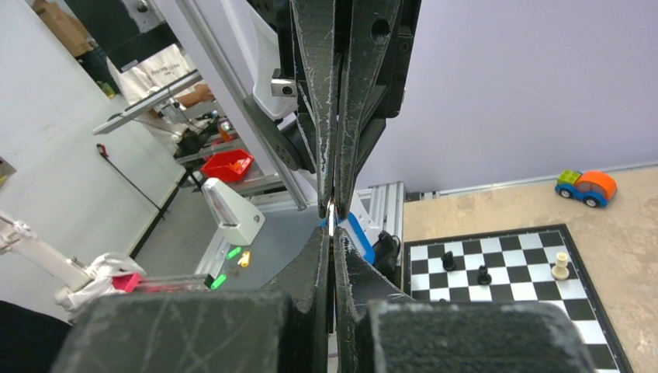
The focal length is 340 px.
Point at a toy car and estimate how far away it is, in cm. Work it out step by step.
Pixel: (590, 186)
Endpoints: (581, 201), (592, 171)
Apparent size = sqrt((592 - 581)**2 + (201 - 171)**2) = 32 px
Physical size ~ 6.3 cm
Distance = focal length * physical size / apparent size = 340 * 6.3 / 32 = 66.9 cm
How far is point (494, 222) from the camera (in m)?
0.73
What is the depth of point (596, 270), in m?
0.58
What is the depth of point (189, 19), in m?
0.67
